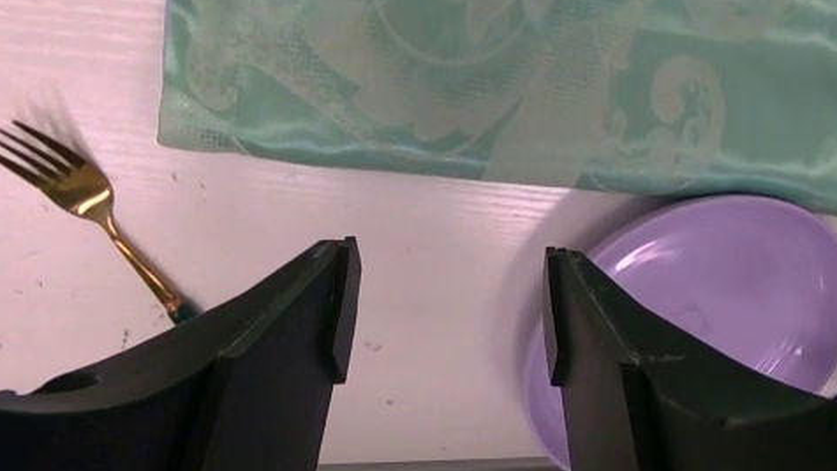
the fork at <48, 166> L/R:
Left
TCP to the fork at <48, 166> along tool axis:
0.098 metres
